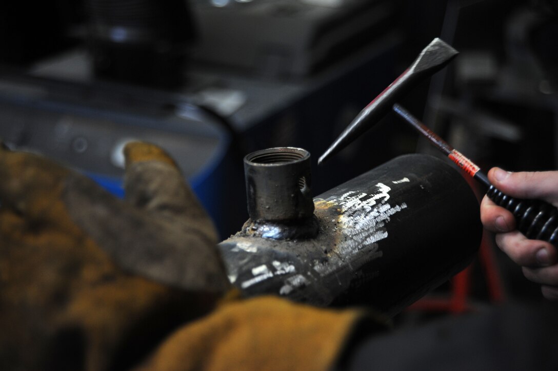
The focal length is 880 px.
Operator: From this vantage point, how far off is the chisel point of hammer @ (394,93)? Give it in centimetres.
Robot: It's about 63.0 cm away.
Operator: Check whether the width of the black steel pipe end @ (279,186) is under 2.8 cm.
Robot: no
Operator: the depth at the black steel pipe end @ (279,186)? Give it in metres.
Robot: Depth: 0.539 m.
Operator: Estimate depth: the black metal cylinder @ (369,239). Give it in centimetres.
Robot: I'd estimate 54.9 cm.
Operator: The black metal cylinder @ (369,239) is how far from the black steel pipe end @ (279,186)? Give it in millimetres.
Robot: Close to 65 mm.
